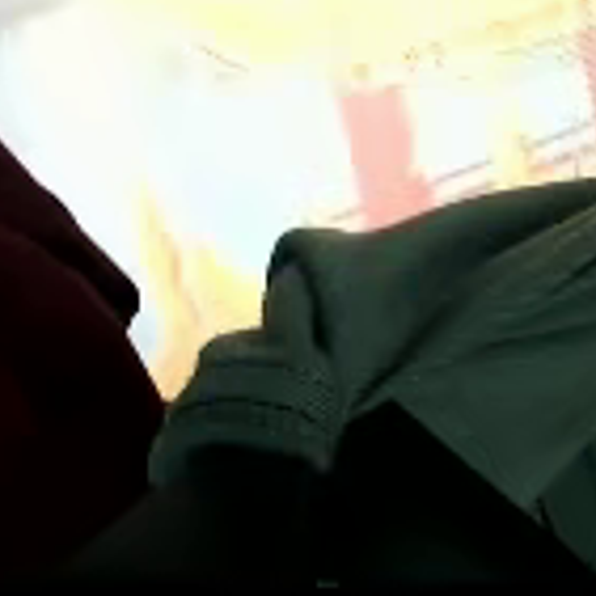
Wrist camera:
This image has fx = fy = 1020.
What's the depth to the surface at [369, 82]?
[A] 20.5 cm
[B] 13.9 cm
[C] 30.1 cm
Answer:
C
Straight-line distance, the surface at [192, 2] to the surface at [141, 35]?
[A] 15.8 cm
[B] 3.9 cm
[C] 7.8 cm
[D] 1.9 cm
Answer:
D
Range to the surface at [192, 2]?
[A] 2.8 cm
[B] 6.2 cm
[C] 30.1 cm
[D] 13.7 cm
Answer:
C
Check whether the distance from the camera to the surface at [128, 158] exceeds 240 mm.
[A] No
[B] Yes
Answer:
B
